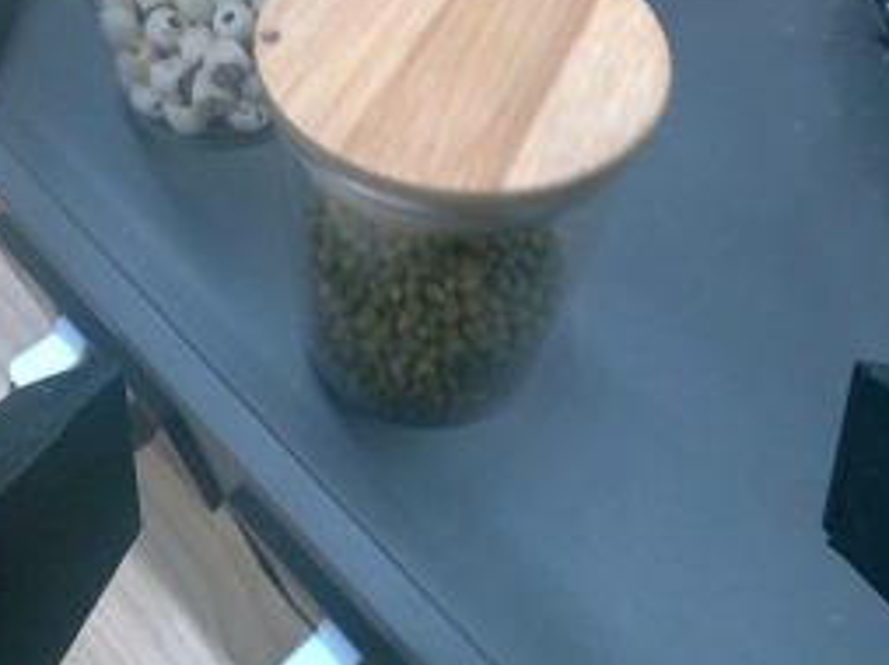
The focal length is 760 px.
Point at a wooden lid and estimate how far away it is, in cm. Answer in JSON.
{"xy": [505, 120], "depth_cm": 11.5}
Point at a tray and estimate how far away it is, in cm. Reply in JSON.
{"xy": [572, 568], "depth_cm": 16.7}
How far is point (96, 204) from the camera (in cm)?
20.5
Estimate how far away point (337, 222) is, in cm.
12.6
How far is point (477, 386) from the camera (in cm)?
16.2
